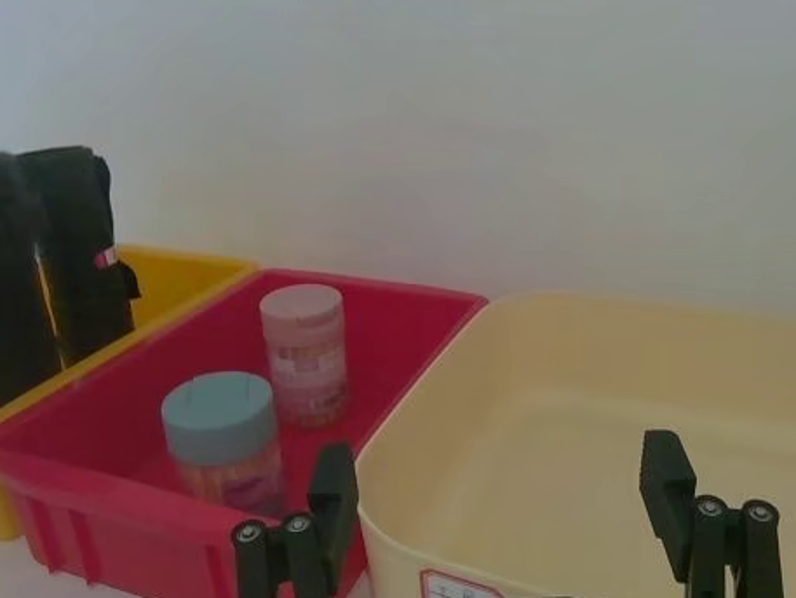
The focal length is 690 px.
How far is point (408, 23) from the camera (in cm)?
46.6
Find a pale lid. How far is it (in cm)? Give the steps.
Pixel: (302, 305)
Edge pixels: (260, 314), (342, 314)
Size in the image = 342 - 260 = 82 px
Actual size ≈ 4.7 cm
Distance = focal length * actual size / size in the image = 690 * 4.7 / 82 = 39.5 cm
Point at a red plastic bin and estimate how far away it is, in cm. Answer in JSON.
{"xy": [89, 496], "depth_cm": 27.6}
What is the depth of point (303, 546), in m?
0.142
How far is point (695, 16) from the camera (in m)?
0.405
